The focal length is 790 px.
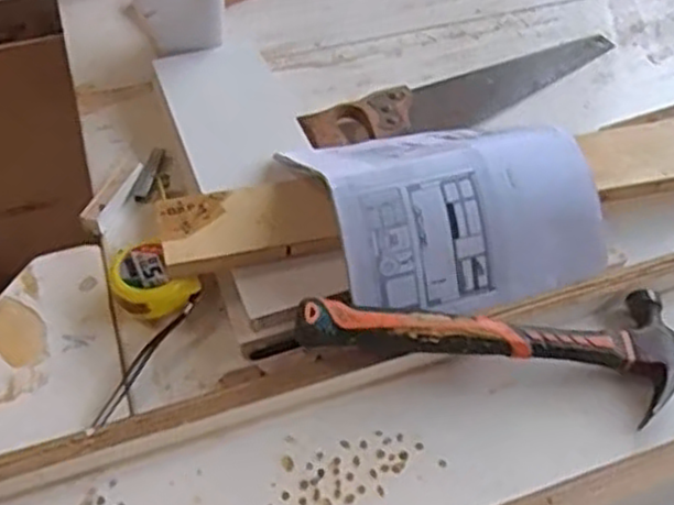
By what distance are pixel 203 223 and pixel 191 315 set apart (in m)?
0.074

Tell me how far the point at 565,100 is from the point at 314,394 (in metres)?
0.444

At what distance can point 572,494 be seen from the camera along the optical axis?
511 mm

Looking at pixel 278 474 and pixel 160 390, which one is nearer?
pixel 278 474

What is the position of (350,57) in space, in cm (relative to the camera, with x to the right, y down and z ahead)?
(1.5, -22.0, 87.8)

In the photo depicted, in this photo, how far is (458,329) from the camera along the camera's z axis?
565mm

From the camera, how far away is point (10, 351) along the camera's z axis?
0.629 m

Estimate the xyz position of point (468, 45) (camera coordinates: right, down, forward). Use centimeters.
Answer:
(15.2, -23.9, 89.5)

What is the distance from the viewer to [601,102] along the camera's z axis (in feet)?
2.697

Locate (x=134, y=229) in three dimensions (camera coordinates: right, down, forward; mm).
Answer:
(-182, -21, 714)

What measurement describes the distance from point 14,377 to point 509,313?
37.8cm

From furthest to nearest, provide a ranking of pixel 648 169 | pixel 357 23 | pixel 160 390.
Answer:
1. pixel 357 23
2. pixel 648 169
3. pixel 160 390

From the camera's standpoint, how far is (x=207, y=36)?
825 millimetres

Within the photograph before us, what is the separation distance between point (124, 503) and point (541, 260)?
35.0 cm

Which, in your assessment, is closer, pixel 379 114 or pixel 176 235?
pixel 176 235

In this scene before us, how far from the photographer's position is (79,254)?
0.688 metres

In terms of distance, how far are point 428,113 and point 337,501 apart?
1.351 feet

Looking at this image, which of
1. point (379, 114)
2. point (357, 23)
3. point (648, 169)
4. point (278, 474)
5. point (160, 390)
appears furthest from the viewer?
point (357, 23)

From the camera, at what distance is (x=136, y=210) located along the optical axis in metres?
0.726

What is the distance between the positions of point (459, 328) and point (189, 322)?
21.7 cm

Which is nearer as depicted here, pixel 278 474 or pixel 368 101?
pixel 278 474

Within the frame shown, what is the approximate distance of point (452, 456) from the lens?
1.818ft

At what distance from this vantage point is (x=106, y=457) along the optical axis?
544 millimetres
